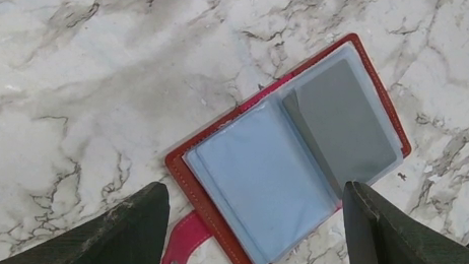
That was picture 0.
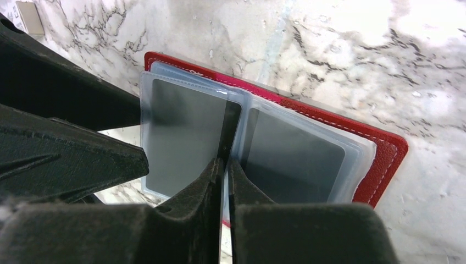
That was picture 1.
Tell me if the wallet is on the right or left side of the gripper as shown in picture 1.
right
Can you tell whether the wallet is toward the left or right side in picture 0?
right
